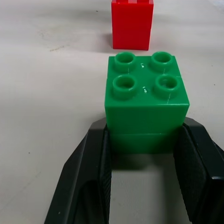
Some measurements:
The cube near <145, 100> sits 7 centimetres from the camera.
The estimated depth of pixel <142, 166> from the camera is 9 centimetres.
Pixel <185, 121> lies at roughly 9 centimetres from the camera.
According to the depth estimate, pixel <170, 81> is 8 centimetres from the camera.
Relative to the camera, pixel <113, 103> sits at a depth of 7 centimetres.
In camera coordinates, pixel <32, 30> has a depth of 19 centimetres.
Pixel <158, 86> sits 7 centimetres from the camera.
